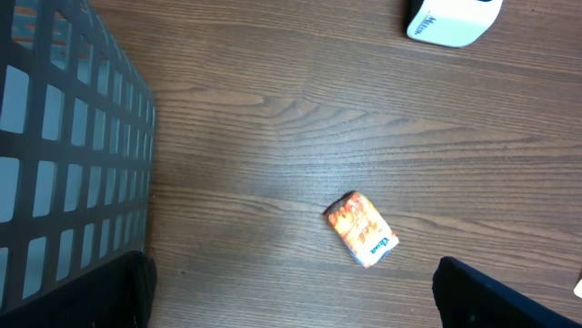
Lateral offset, tool tip to the small orange packet?
6.9cm right.
How far does the hand have to reach forward to get level with the small orange packet?
Approximately 20.7cm.
